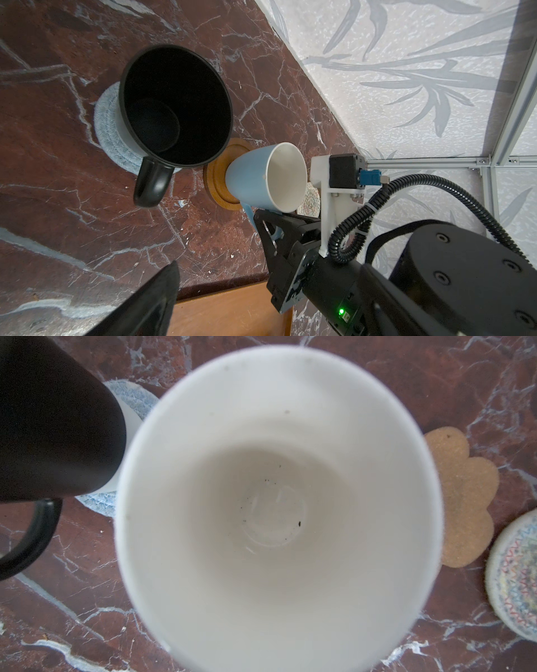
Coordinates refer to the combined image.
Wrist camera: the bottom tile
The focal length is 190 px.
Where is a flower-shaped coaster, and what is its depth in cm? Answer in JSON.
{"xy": [465, 498], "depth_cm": 15.2}
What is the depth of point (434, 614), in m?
0.164
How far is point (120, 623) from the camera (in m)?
0.171
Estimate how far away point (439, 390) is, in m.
0.155
